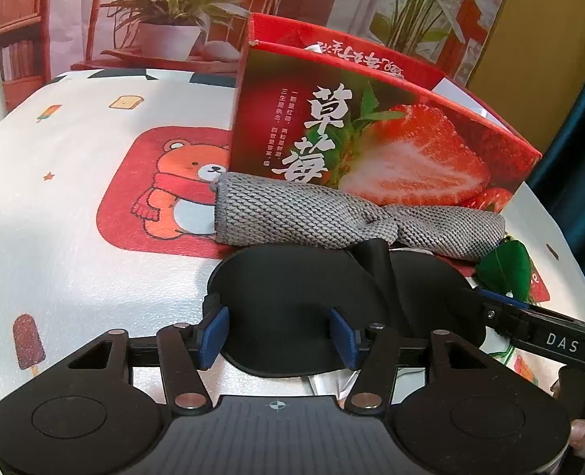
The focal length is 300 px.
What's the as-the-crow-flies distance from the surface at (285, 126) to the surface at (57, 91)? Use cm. Approx. 40.8 cm.
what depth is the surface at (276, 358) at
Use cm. Approx. 14.5 cm.
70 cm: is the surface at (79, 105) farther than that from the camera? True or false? False.
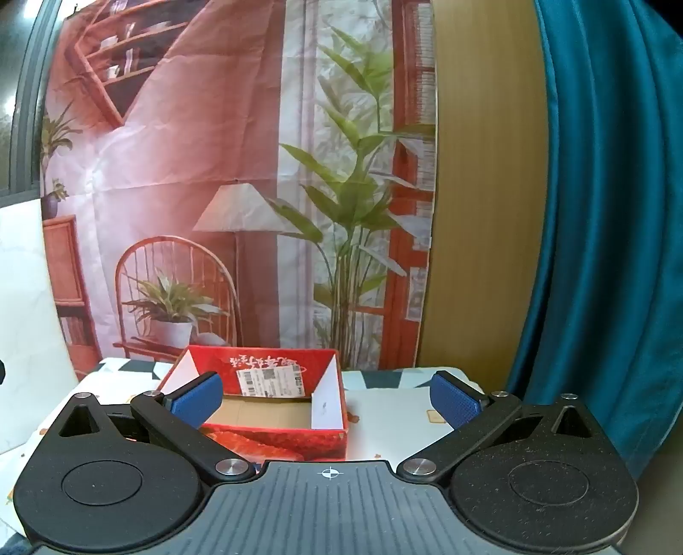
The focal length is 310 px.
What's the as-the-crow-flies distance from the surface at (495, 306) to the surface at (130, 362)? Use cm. Approx. 96.4 cm.
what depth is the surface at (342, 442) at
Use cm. Approx. 39.9 cm.
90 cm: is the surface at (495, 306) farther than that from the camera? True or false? False.
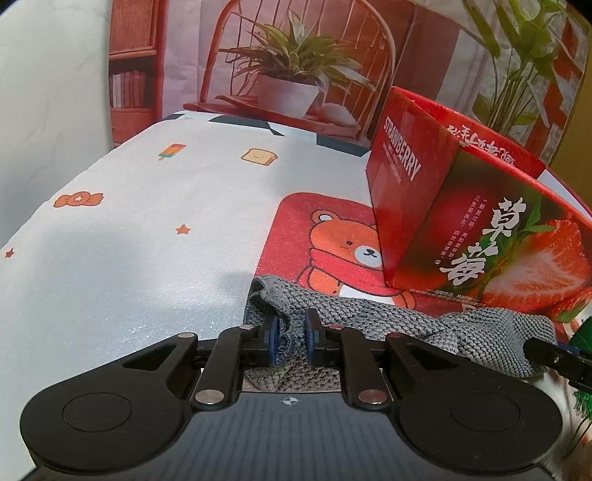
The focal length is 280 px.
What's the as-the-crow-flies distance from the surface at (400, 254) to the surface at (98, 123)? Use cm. Approx. 100.3 cm.
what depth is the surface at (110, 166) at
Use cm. Approx. 27.2 cm.
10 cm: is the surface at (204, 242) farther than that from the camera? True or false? True.
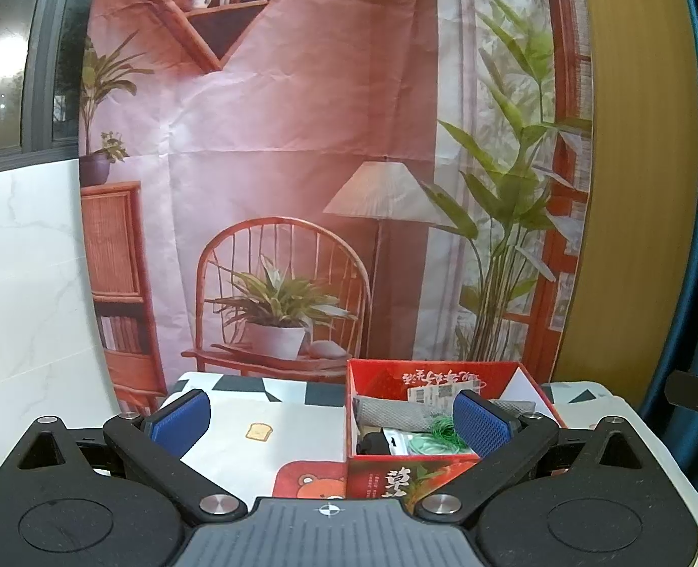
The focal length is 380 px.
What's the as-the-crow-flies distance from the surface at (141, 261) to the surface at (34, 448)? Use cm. Approx. 85.5 cm.
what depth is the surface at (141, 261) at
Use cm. Approx. 80.6 cm.
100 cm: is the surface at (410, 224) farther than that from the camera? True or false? False.
